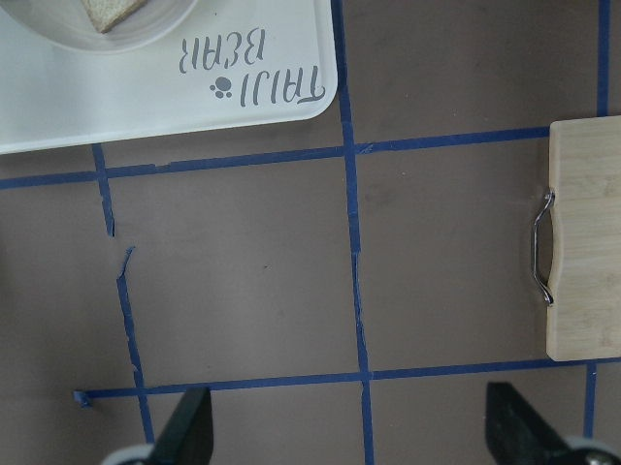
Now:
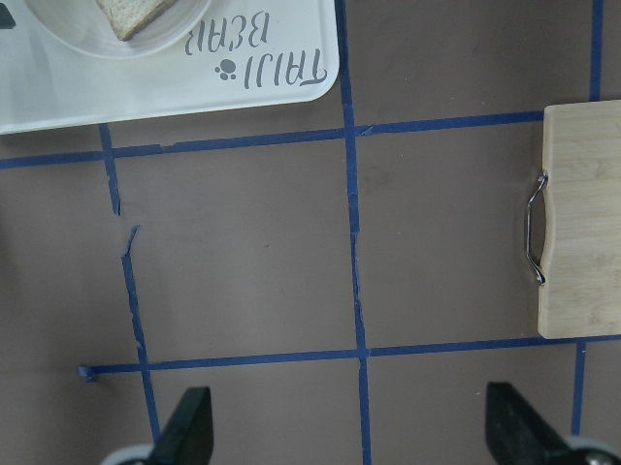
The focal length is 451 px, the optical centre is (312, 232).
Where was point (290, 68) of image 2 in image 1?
[287, 85]
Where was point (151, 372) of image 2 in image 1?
[148, 396]
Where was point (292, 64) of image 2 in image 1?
[289, 81]
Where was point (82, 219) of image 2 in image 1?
[76, 241]
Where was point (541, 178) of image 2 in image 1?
[548, 196]
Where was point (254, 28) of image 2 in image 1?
[250, 45]
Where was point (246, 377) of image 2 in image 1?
[246, 401]
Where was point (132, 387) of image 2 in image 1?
[128, 413]
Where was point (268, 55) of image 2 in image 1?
[264, 73]
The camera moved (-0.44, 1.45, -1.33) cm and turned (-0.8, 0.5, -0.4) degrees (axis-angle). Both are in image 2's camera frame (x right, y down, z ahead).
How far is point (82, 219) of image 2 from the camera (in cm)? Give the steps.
Same point in image 1: (76, 241)
Lens distortion: small
Without the rotation = (76, 241) rotated by (0.8, -0.5, 0.4) degrees = (71, 233)
Shift in y = 233 - 219 = 14 px
Pixels from centre = 233 - 232 = 1 px
Depth = (focal length · move down - pixels from centre · move ahead) / shift = (451 · 1.45 - 1 · (-1.33)) / 14 = (653.95 - (-1.33)) / 14 = 655.28 / 14 = 46.8 cm
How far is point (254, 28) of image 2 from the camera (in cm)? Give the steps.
Same point in image 1: (250, 45)
Lens distortion: small
Without the rotation = (250, 45) rotated by (0.8, -0.5, 0.4) degrees = (247, 37)
Shift in y = 37 - 28 = 9 px, too small to triangulate
Estimated depth ≈ 42.7 cm
